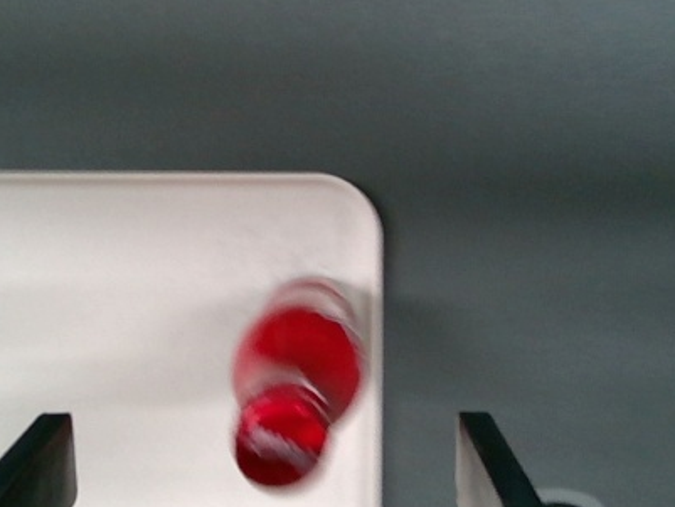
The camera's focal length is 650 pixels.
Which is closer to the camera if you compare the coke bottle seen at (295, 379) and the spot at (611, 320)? It looks like the coke bottle seen at (295, 379) is nearer.
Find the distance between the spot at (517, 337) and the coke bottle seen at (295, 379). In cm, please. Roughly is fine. Estimated: 19 centimeters.
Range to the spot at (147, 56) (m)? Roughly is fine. That's 0.35 meters.
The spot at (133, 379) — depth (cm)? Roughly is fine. Its depth is about 36 centimeters.
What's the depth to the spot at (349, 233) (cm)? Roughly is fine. It's about 36 centimeters away.
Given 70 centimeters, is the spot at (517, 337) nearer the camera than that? yes
